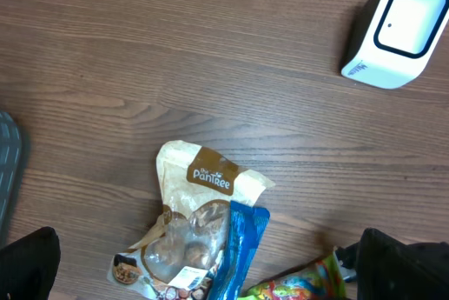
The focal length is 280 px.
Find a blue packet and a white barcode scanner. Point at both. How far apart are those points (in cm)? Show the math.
Blue packet: at (248, 217), depth ≈ 37.8 cm
White barcode scanner: at (403, 18), depth ≈ 35.3 cm
Gap in the image plane ≈ 32.1 cm
Depth gap = 37.8 - 35.3 = 2.5 cm
Straight-line distance = √(gap in the image plane² + depth gap²) = √(32.1² + 2.5²) = 32.2 cm
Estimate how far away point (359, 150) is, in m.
0.42
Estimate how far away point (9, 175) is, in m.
0.35
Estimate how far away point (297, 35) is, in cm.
42.7
